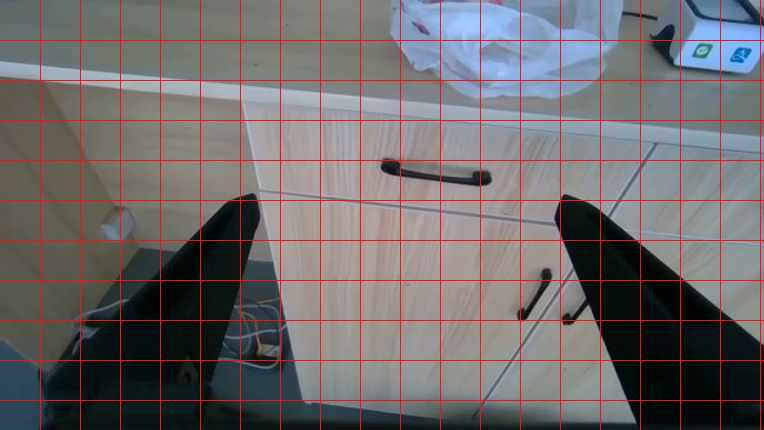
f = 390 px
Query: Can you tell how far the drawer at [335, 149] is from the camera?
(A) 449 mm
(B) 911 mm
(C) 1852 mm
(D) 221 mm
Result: A
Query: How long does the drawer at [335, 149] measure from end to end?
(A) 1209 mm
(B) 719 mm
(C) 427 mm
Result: C
